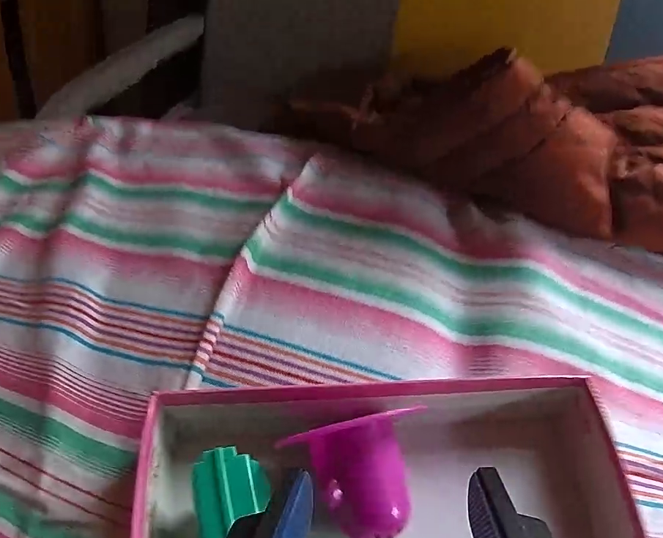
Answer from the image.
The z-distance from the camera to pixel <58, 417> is 179 mm.
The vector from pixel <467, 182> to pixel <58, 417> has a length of 290 mm.
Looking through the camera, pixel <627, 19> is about 602 mm away.
